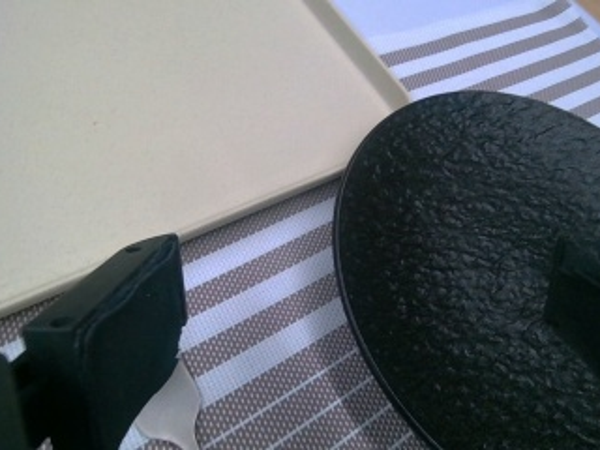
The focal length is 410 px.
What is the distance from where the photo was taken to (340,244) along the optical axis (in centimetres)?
17.0

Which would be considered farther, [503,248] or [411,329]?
[503,248]

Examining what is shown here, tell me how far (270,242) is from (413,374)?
0.085 meters

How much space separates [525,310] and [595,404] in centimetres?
4.7

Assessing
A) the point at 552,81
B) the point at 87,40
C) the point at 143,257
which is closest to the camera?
the point at 143,257

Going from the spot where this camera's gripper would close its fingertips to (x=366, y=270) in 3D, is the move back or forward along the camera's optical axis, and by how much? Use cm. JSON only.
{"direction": "forward", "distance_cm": 6.0}

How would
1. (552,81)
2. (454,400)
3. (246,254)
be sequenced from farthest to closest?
1. (552,81)
2. (246,254)
3. (454,400)

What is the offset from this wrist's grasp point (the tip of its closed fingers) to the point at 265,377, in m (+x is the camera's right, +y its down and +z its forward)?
(-0.030, 0.052, 0.052)

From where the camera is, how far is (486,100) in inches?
9.03

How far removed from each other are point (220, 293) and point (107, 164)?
0.083 meters

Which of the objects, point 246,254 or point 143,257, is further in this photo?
point 246,254

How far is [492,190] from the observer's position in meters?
0.218

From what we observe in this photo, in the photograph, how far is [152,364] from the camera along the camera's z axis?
8.0cm

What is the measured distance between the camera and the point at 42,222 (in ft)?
0.588

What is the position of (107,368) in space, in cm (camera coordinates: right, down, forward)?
(-3.1, 2.3, 6.7)

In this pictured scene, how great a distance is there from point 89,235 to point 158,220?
0.093 feet

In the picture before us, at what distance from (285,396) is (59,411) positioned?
11.0 cm

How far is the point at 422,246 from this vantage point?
0.192 meters

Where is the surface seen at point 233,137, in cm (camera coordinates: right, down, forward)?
(-3.4, -4.6, 21.6)

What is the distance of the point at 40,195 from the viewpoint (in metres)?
0.185

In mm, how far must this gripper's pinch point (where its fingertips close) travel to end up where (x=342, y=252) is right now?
57

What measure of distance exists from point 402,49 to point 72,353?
0.896 feet

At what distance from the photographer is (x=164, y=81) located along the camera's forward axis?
227 millimetres

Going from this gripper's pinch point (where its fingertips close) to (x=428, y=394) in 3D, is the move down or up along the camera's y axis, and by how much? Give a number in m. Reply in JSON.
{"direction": "down", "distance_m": 0.056}

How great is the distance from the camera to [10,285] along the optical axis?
16.5 centimetres

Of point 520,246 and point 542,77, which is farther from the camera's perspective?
point 542,77

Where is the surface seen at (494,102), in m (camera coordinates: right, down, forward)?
(0.114, -0.072, 0.230)
